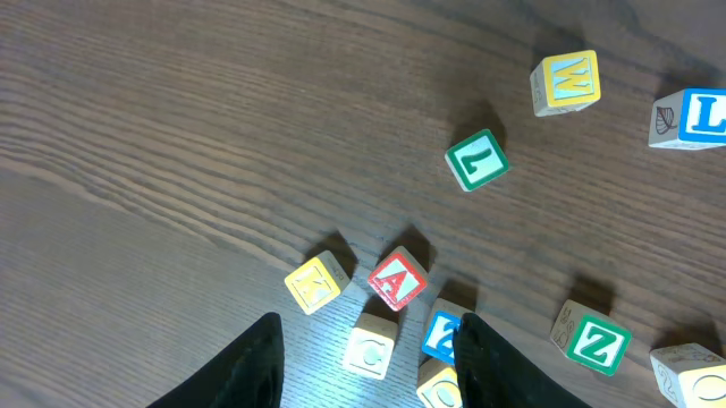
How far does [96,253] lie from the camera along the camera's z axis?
1.031 feet

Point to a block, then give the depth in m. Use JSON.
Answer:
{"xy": [398, 278], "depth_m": 0.240}

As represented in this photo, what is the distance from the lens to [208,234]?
0.295 meters

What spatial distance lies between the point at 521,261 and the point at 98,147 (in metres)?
0.351

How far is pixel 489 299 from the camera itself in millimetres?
259

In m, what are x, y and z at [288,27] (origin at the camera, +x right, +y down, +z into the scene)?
(-0.058, -0.134, 0.278)

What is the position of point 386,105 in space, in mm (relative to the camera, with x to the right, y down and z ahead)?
(15, -72, 267)

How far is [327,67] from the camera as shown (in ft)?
0.898

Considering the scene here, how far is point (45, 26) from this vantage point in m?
0.315

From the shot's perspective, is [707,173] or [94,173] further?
[94,173]

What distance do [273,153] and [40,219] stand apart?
228mm

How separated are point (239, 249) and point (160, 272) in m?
0.075

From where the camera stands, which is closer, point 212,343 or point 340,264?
point 340,264

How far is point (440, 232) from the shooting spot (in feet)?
0.865

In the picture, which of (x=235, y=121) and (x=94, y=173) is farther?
(x=94, y=173)

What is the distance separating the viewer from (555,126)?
9.76 inches

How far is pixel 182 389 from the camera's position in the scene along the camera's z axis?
62 mm

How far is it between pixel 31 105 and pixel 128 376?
25.2 centimetres
